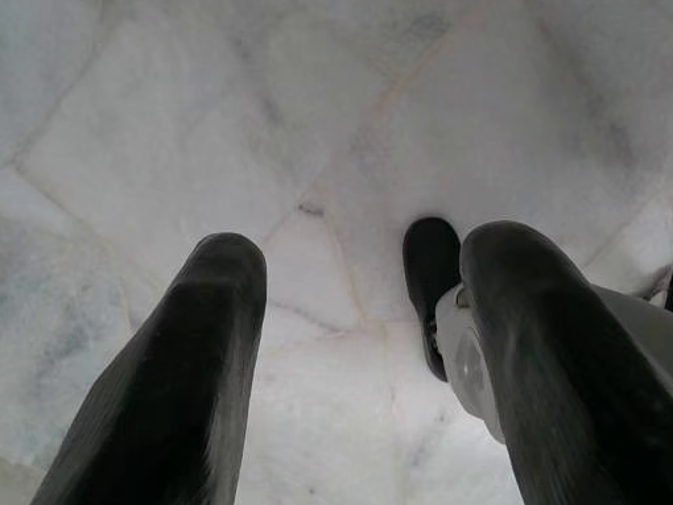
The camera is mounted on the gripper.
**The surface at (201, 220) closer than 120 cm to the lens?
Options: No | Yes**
Yes

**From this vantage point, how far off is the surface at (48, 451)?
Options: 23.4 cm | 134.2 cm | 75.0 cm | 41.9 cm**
75.0 cm

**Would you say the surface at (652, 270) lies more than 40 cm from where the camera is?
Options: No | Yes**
Yes

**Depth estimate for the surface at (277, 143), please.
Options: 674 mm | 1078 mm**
674 mm

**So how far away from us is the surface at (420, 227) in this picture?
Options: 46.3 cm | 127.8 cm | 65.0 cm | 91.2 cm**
65.0 cm

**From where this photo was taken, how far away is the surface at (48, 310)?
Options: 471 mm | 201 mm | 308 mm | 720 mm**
720 mm

